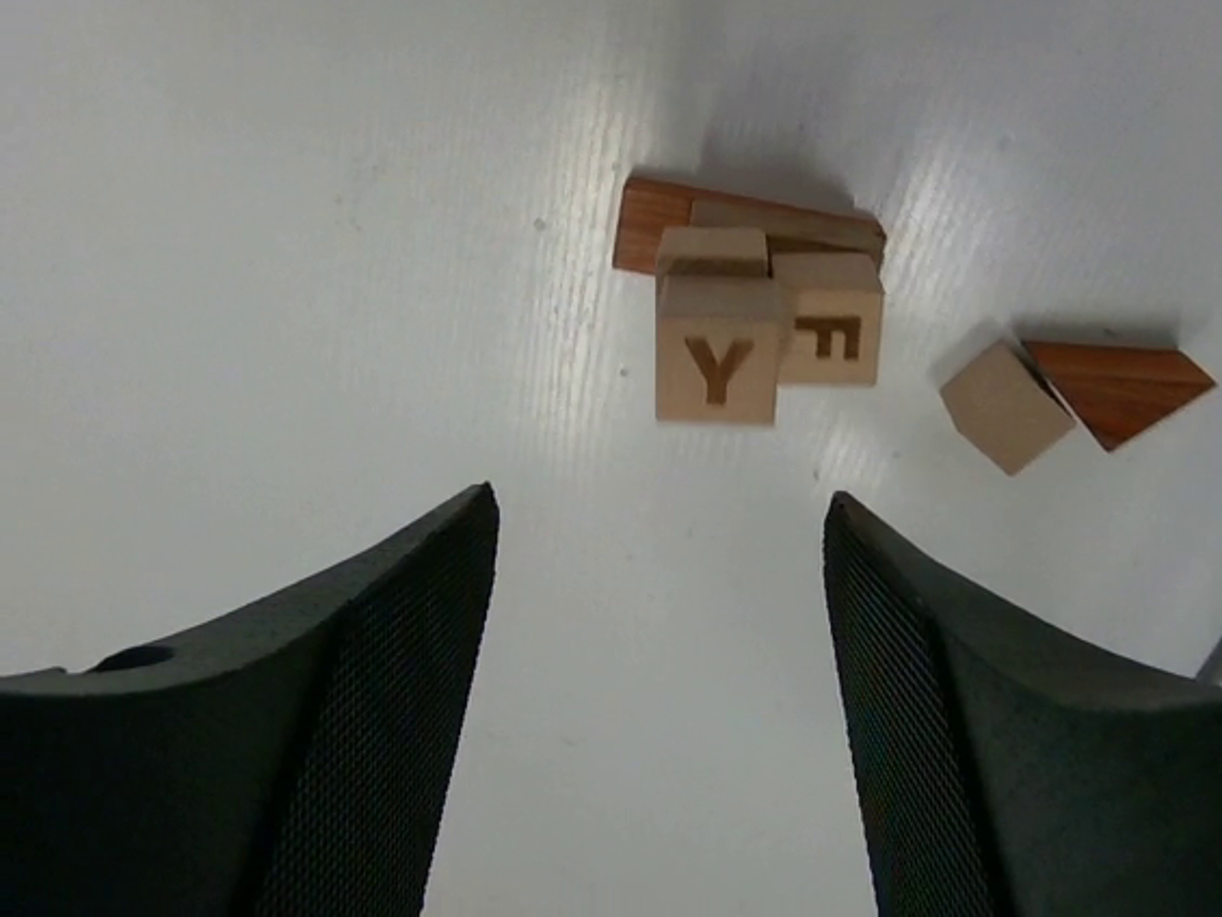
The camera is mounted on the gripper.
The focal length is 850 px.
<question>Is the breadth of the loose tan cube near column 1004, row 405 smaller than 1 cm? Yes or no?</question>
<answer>no</answer>
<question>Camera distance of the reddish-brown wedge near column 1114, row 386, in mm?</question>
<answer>287 mm</answer>
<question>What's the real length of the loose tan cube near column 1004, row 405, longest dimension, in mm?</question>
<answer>42 mm</answer>
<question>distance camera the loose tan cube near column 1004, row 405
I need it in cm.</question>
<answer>29.3 cm</answer>
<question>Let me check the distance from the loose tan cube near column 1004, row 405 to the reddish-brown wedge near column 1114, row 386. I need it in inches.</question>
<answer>1.5 in</answer>
